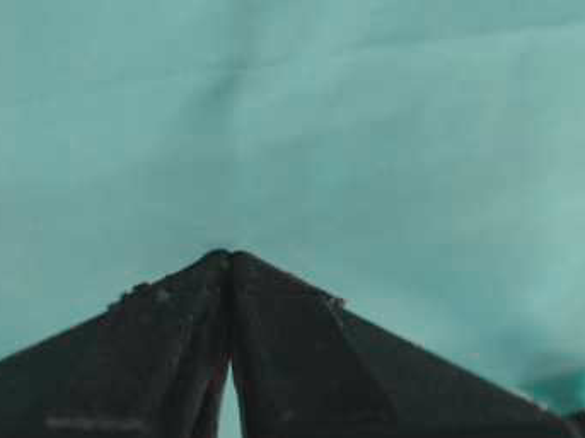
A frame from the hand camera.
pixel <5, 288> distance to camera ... 472 millimetres
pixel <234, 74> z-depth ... 459 millimetres
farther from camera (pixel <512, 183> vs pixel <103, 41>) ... pixel <512, 183>
